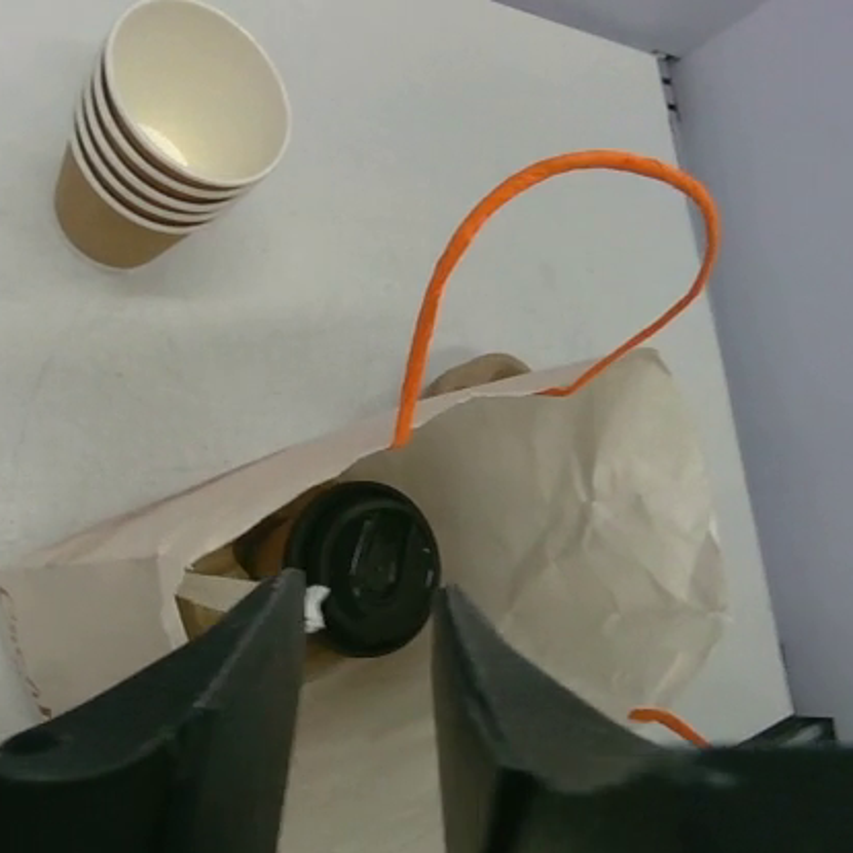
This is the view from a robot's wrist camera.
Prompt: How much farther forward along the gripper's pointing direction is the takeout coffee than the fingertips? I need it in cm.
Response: 14.6

